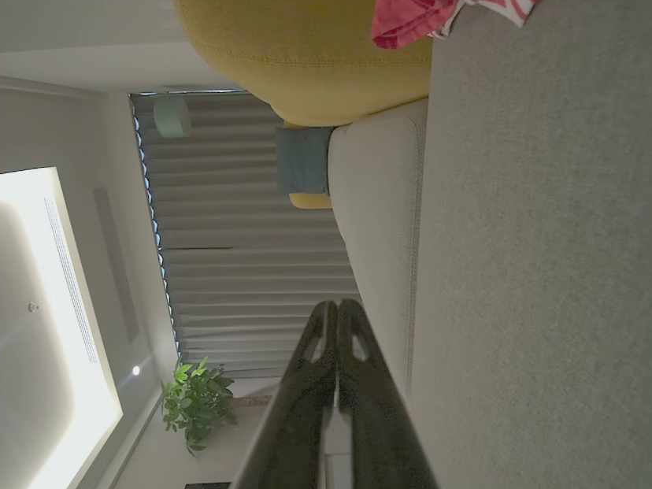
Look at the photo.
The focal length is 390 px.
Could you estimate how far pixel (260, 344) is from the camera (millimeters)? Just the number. 4253
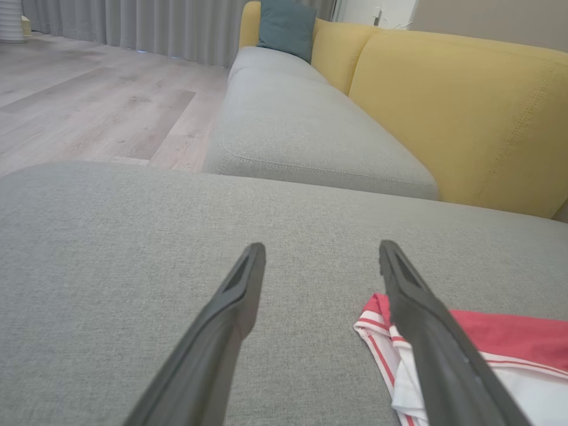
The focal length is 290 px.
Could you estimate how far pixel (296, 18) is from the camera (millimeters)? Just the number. 2412
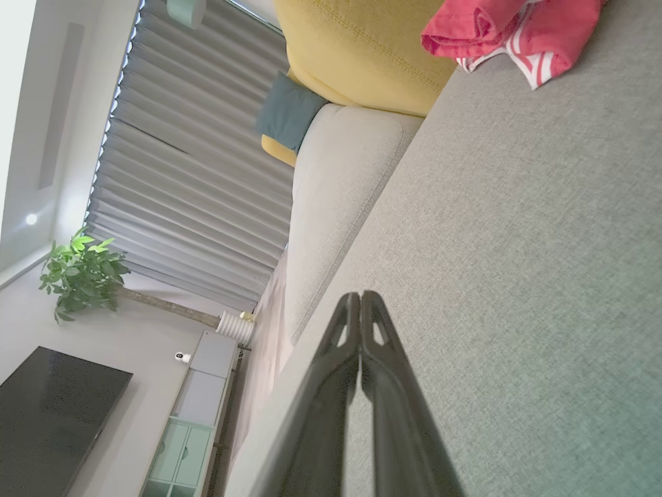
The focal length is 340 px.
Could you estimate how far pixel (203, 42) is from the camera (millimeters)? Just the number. 3367
